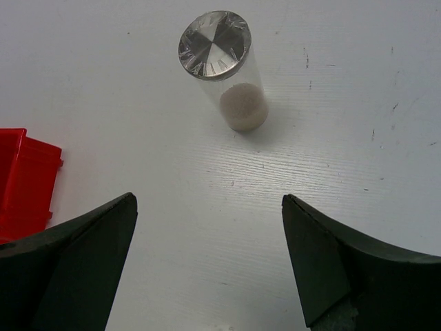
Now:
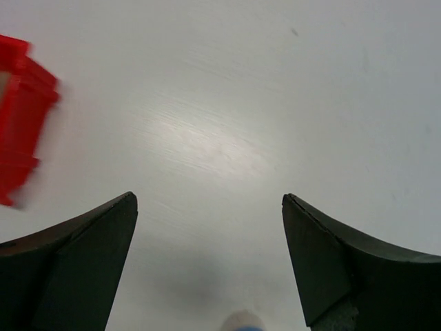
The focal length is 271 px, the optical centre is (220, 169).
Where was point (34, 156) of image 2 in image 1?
[49, 210]
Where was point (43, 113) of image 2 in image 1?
[51, 176]
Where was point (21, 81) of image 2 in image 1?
[23, 156]
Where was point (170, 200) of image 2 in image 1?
[144, 230]
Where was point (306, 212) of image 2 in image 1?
on the gripper
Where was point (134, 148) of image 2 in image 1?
[113, 191]
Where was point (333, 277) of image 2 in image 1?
on the gripper
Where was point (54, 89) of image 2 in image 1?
[59, 157]
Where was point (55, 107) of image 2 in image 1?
[61, 171]
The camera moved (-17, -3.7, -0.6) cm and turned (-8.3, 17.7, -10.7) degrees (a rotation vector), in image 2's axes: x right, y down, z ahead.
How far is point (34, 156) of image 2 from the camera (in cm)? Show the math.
Match in image 1: (49, 210)
Lens distortion: small
Without the rotation = (49, 210) rotated by (8.3, -17.7, 10.7) degrees = (-104, 125)
Shift in x = -104 − 34 = -138 px
Pixels from centre = -104 − 220 = -324 px
Depth = (focal length × move right − pixels from centre × move ahead) / shift = (271 × (-17) − (-324) × (-0.6)) / (-138) = (-4607 − 194.4) / (-138) = -4801.4 / (-138) = 34.8 cm
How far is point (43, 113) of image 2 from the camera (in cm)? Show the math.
Match in image 1: (51, 176)
Lens distortion: small
Without the rotation = (51, 176) rotated by (8.3, -17.7, 10.7) degrees = (-97, 81)
Shift in x = -97 − 43 = -140 px
Pixels from centre = -97 − 220 = -317 px
Depth = (focal length × move right − pixels from centre × move ahead) / shift = (271 × (-17) − (-317) × (-0.6)) / (-140) = (-4607 − 190.2) / (-140) = -4797.2 / (-140) = 34.3 cm
